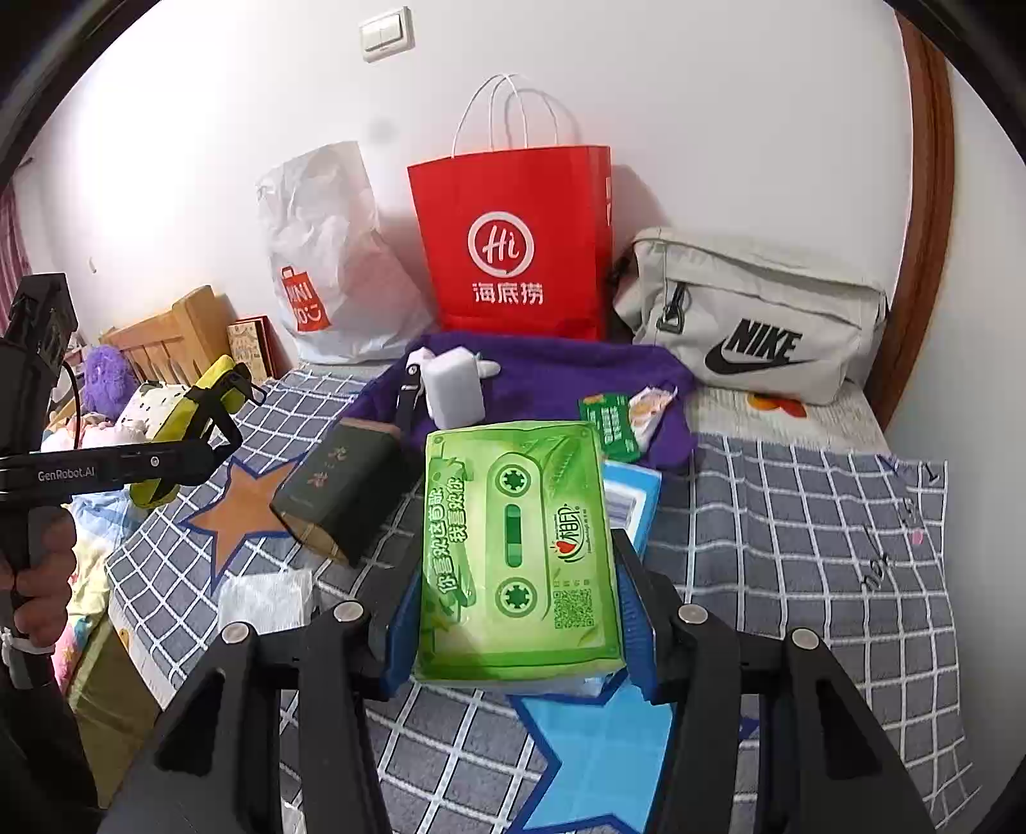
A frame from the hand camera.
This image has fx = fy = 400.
which is deeper the purple cloth located at [543, 380] or the green tissue pack
Answer:
The purple cloth.
What's the green tissue pack's width in cm?
Answer:
About 4.8cm.
Need to know the nearer one: the dark box or the grey Nike bag.
Answer:
The dark box.
